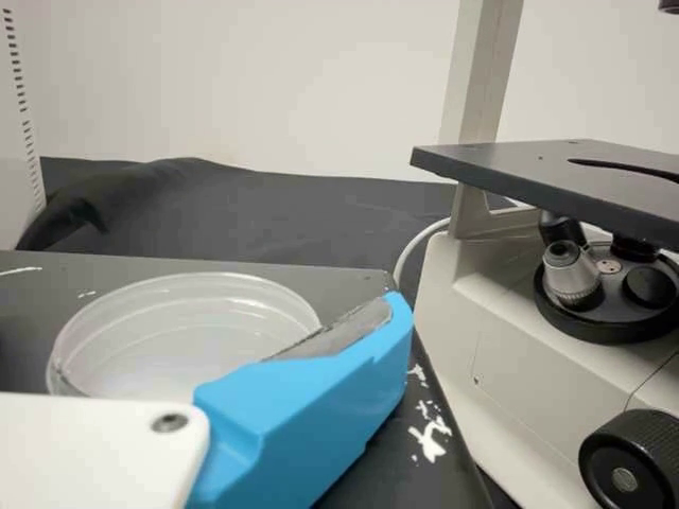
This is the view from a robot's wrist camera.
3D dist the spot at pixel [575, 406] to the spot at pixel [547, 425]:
3.0 centimetres
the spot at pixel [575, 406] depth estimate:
28.1 centimetres
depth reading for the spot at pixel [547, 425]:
30.3 centimetres
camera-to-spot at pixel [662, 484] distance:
18.8 centimetres
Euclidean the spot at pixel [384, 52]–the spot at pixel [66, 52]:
68.1 centimetres
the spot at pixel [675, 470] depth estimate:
18.7 centimetres
